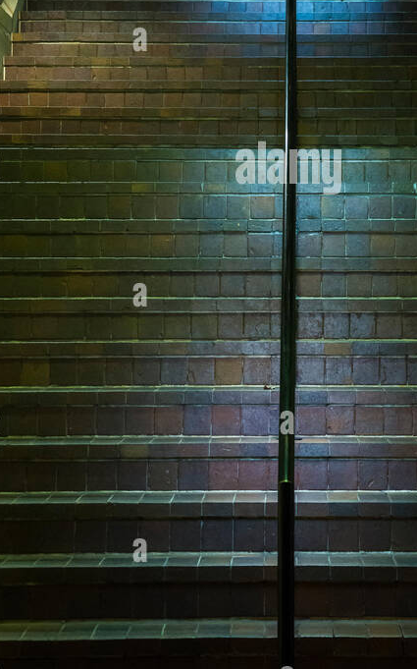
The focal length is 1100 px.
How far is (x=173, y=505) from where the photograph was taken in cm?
369

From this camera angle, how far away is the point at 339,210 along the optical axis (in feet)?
16.2

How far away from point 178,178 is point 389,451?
6.60ft

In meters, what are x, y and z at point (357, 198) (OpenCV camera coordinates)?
(0.68, -0.61, 4.96)

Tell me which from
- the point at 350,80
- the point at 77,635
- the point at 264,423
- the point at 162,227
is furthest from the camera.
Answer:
the point at 350,80

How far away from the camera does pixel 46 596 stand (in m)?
3.53

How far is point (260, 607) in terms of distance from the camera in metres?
3.51

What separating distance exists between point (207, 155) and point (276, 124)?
0.67 meters

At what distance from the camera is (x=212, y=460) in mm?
3877

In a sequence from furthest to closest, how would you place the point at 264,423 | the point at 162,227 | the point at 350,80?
1. the point at 350,80
2. the point at 162,227
3. the point at 264,423

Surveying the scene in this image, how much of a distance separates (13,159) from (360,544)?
2755 mm

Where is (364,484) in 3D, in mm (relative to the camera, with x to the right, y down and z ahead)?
(537, 512, 3835)

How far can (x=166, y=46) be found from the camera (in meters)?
6.60

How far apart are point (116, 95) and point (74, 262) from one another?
183cm

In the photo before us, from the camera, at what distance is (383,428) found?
13.2 ft

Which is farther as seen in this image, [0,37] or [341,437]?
[0,37]

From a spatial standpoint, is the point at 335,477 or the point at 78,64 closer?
the point at 335,477

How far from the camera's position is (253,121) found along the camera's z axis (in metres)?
5.88

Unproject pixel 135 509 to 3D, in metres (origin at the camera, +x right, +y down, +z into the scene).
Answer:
(-0.23, 0.56, 3.69)

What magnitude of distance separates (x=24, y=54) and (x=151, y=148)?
1.70 meters

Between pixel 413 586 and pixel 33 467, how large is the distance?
4.40ft

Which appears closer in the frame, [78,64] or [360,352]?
[360,352]

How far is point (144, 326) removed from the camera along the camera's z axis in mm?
4466
